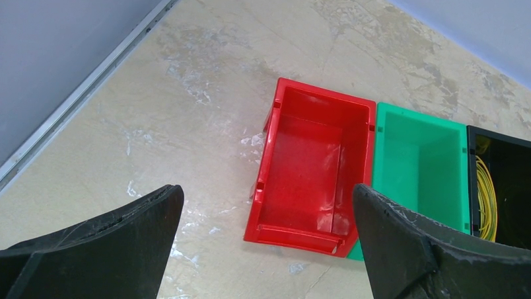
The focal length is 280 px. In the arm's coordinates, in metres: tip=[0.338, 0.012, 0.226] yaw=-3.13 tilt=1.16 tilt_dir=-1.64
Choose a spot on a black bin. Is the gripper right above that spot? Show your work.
Black bin: pixel (514, 157)
Where the gripper would land: (238, 217)
Offset right in the image: about 0.369 m
Offset up in the image: about 0.084 m
Image right, in the arm's axes = (cos(yaw), sin(yaw)) = (cos(-3.13), sin(-3.13)) = (-1.000, -0.012)
Image up, in the arm's axes = (-sin(yaw), cos(yaw)) = (0.012, -1.000)
Move = offset right * image right + offset up * image up = 0.369 * (-1.000, -0.012) + 0.084 * (0.012, -1.000) = (-0.368, -0.088) m
New position = tip + move = (0.338, 0.012) + (-0.368, -0.088) = (-0.030, -0.076) m
Length of the move = sqrt((-0.368)^2 + (-0.088)^2) = 0.378 m
Lined up (within 0.02 m)? 0.378 >= 0.02, so no
